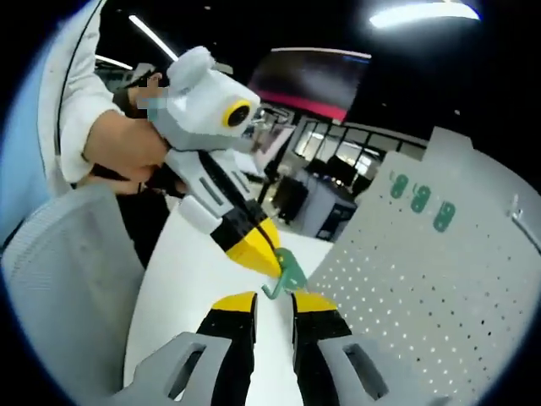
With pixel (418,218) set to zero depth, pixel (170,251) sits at one hundred nineteen millimetres.
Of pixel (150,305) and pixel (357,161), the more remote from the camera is pixel (357,161).
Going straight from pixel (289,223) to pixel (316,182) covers seven hundred twenty-seven millimetres.
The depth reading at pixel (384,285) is two hundred thirty millimetres.
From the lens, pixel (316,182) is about two thousand four hundred eighty millimetres away.
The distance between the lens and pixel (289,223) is two thousand six hundred fifty-one millimetres.
